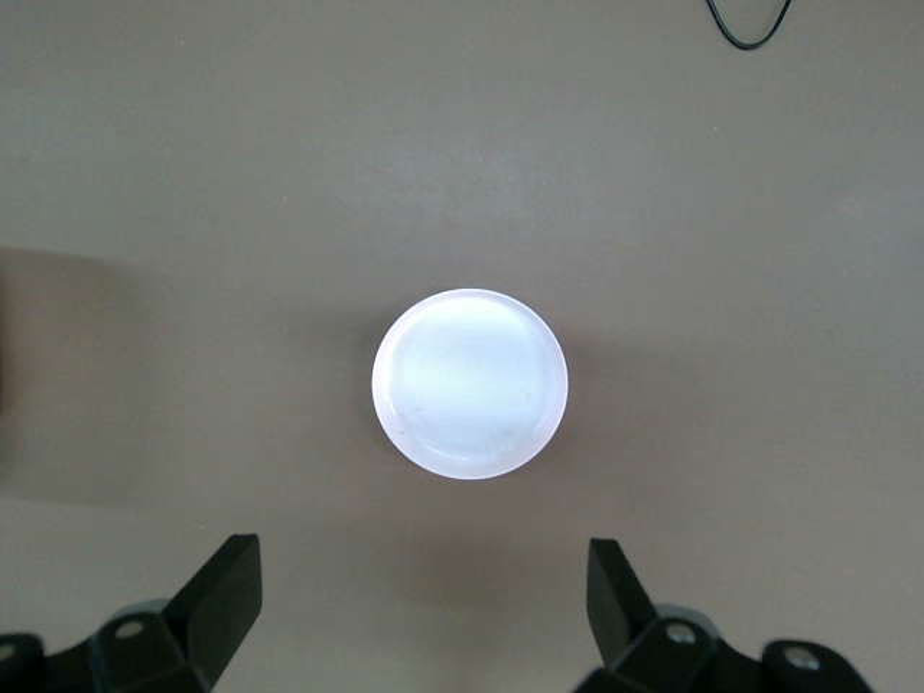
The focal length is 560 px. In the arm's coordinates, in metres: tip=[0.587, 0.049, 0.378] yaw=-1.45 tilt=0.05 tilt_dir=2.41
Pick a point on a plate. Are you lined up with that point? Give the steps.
Plate: pixel (469, 371)
Going straight down, the gripper lands at: (463, 353)
Gap right in the picture ≈ 0.006 m
Gap up in the picture ≈ -0.018 m
Picture right, in the arm's axes = (cos(yaw), sin(yaw)) = (cos(-1.45), sin(-1.45)) = (0.121, -0.993)
Picture up, in the arm's axes = (-sin(yaw), cos(yaw)) = (0.993, 0.121)
Move = gap right * picture right + gap up * picture up = 0.006 * (0.121, -0.993) + (-0.018) * (0.993, 0.121) = (-0.017, -0.008) m
Goal = tip + move = (0.587, 0.049) + (-0.017, -0.008) = (0.570, 0.041) m
Distance to move = sqrt((-0.017)^2 + (-0.008)^2) = 0.019 m
Lined up (within 0.02 m)? 0.019 < 0.02, so yes
